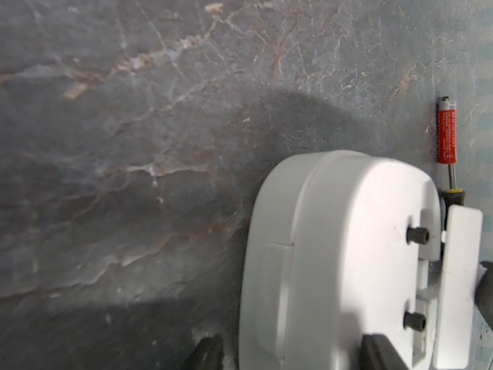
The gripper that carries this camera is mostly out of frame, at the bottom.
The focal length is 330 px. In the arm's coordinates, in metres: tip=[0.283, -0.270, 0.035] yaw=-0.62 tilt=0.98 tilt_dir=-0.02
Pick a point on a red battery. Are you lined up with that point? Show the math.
Red battery: at (447, 105)
Going straight down, the gripper lands at: (285, 358)
Gap right in the picture ≈ 0.215 m
Gap up in the picture ≈ 0.101 m
Picture right, in the arm's axes = (cos(yaw), sin(yaw)) = (cos(-0.62), sin(-0.62)) = (0.814, -0.581)
Picture up, in the arm's axes = (-sin(yaw), cos(yaw)) = (0.581, 0.814)
Move = gap right × picture right + gap up × picture up = 0.215 × (0.814, -0.581) + 0.101 × (0.581, 0.814) = (0.234, -0.043) m
Goal = tip + move = (0.283, -0.270) + (0.234, -0.043) = (0.517, -0.313) m
Distance to move = √(0.234² + (-0.043)²) = 0.238 m
Lined up (within 0.02 m)? 0.238 ≥ 0.02, so no
